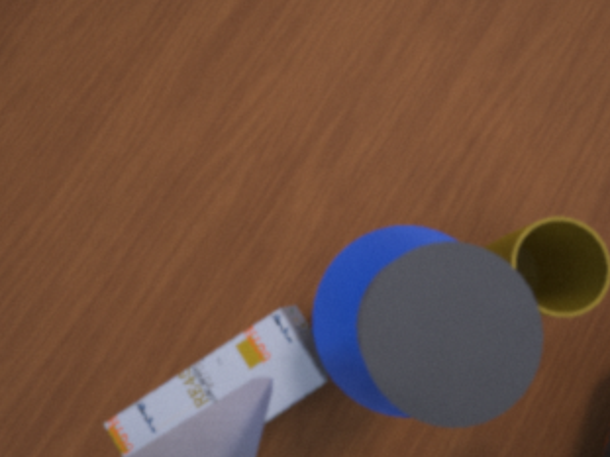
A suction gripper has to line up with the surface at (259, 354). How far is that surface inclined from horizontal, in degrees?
0

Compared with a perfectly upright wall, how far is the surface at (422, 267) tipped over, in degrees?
90

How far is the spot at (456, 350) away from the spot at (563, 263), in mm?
137

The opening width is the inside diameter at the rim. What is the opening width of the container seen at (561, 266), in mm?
34

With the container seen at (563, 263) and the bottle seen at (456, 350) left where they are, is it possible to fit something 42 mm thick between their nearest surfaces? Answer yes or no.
no

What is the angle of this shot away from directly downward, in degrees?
11

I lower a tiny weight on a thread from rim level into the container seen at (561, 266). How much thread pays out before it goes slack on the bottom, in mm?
48

